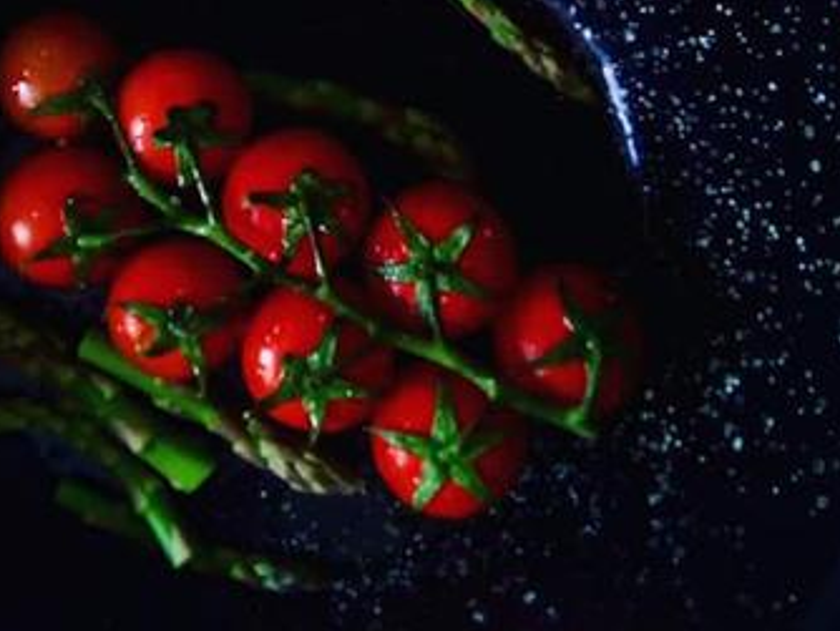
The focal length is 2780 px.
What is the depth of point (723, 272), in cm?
56.3
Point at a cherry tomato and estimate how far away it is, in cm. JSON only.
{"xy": [446, 443], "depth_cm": 51.4}
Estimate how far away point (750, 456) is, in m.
0.550
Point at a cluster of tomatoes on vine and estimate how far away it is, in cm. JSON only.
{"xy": [310, 245], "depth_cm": 53.7}
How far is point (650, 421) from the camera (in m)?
0.562
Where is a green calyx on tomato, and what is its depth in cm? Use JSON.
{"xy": [446, 451], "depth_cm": 51.4}
